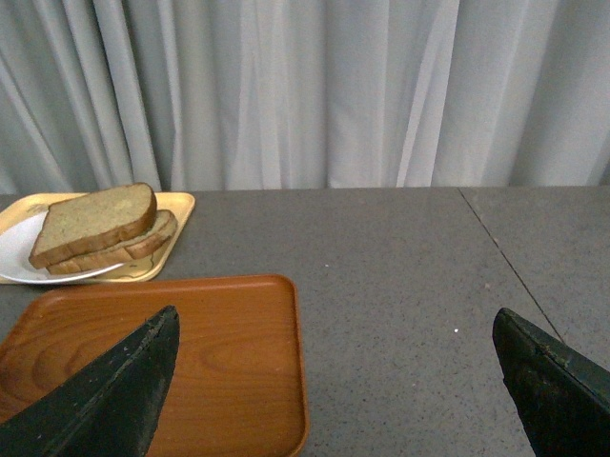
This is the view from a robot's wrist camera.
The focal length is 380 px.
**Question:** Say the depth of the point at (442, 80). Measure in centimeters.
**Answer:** 55.4cm

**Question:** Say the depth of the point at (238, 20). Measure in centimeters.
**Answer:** 51.6cm

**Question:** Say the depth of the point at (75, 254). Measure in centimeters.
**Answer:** 45.0cm

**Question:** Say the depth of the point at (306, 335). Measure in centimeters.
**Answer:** 40.3cm

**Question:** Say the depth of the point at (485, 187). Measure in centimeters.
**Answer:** 69.4cm

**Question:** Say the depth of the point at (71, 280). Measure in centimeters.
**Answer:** 45.2cm

